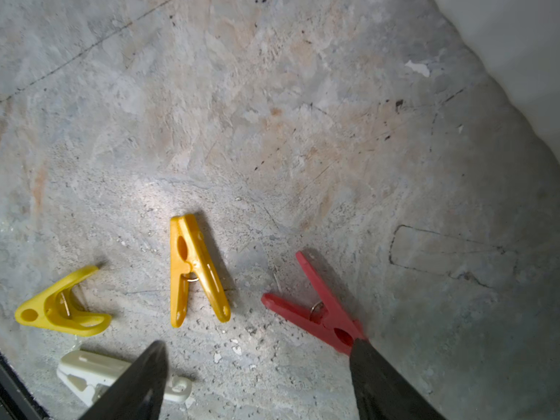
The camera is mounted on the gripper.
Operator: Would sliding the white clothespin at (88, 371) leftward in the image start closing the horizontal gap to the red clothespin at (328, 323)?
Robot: no
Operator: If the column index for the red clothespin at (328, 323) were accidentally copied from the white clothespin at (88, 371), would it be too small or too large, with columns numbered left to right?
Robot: too small
